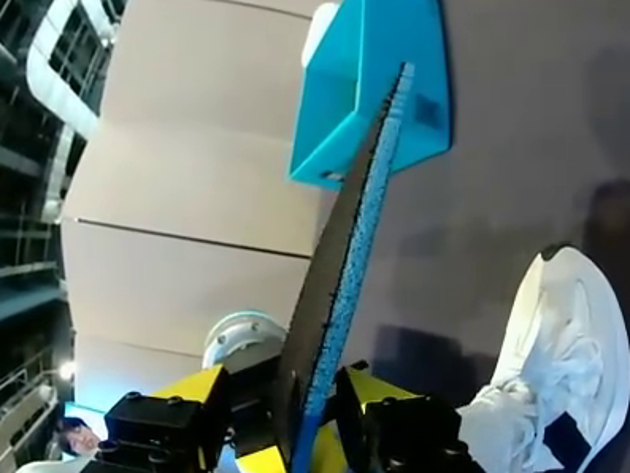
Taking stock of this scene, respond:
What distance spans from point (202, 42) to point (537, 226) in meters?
1.901

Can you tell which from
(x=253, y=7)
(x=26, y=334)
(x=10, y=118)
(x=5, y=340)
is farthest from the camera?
(x=26, y=334)

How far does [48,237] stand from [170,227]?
615.2 centimetres

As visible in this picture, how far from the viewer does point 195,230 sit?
159.4cm

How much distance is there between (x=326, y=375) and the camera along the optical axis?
0.075m

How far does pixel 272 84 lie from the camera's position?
1763mm

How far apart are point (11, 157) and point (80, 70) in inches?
85.85

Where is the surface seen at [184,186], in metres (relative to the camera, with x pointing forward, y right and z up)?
(1.603, -0.660, 0.260)

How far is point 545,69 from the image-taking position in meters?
0.251

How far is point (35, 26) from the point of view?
2890 mm

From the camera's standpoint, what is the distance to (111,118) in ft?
5.098

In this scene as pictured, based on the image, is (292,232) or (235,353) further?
(292,232)

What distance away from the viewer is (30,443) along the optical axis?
377.5cm

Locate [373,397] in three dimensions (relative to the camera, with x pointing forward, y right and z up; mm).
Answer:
(90, 18, -47)

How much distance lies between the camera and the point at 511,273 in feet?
0.941

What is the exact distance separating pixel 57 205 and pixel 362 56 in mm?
7104

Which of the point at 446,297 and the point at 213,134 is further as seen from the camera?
the point at 213,134

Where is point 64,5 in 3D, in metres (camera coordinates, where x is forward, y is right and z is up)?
(3.255, -3.908, 3.840)

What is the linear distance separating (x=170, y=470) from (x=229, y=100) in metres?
1.904

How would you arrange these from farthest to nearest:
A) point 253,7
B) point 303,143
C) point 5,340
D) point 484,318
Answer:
point 5,340 → point 253,7 → point 303,143 → point 484,318

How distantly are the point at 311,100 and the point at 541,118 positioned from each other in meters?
0.573

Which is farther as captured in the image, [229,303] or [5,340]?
[5,340]

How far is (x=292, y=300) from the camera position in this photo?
180.4 cm
